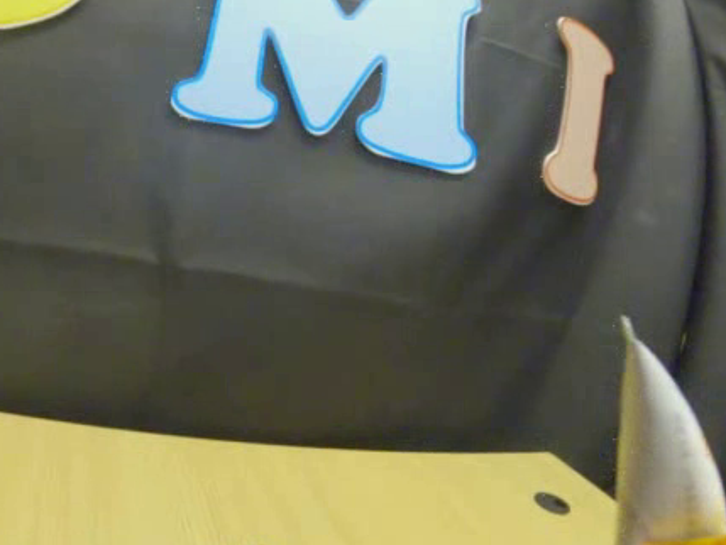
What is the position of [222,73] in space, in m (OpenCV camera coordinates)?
(-0.154, -0.287, 0.634)

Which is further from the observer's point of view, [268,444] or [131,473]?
[268,444]

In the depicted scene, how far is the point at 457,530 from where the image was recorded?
58.7 centimetres

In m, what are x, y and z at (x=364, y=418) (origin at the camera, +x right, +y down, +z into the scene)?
(0.012, 0.233, 0.765)

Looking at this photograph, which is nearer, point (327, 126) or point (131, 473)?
point (131, 473)

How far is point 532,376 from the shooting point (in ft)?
2.921

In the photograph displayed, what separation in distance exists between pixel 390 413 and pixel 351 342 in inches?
5.68

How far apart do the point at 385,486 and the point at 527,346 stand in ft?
1.223

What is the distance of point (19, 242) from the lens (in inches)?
21.26

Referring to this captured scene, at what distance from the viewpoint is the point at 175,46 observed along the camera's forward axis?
1.989 feet

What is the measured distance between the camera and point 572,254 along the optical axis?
0.900 meters

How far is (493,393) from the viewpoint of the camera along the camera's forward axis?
85.9 cm

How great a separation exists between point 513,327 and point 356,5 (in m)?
0.580

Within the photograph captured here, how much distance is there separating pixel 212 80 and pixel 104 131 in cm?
15.6

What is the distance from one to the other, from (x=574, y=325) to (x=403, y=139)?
18.59 inches

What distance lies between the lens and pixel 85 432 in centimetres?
53.8

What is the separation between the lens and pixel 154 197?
2.004 ft

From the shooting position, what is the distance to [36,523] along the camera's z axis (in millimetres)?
359

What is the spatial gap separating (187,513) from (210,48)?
61.7cm

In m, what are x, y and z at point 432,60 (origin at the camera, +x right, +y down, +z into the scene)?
(0.132, -0.345, 0.753)
